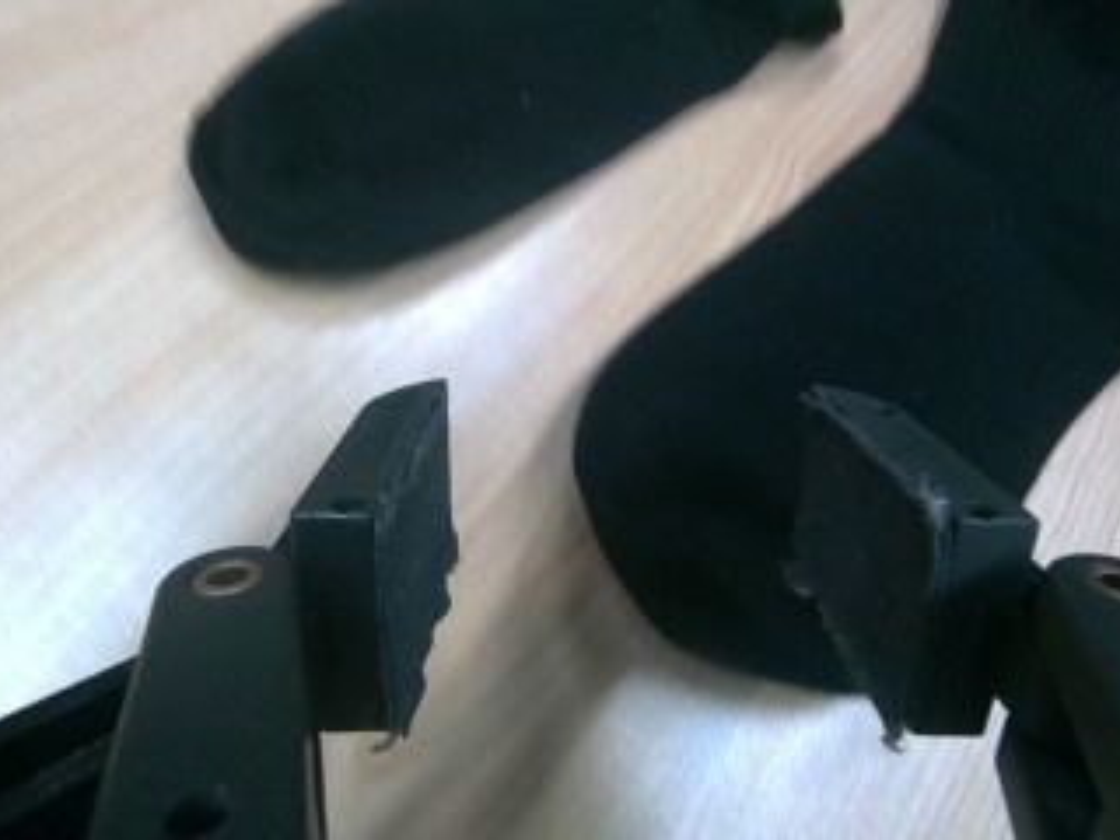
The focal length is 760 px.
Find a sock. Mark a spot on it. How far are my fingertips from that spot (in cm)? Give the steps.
Where the fingertips would meet: pixel (621, 471), depth ~ 11.4 cm
Sock: pixel (974, 271), depth ~ 18.2 cm
Ahead = object depth - fingertip depth = 18.2 - 11.4 = 6.8 cm
Right of the fingertips ~ 9.1 cm
Down from the fingertips ~ -4.3 cm
Total distance = sqrt(ahead**2 + right**2 + down**2) = sqrt(6.8**2 + 9.1**2 + (-4.3)**2) = 12.1 cm
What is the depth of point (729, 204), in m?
0.183
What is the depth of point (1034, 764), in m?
0.065
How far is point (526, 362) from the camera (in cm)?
15.5
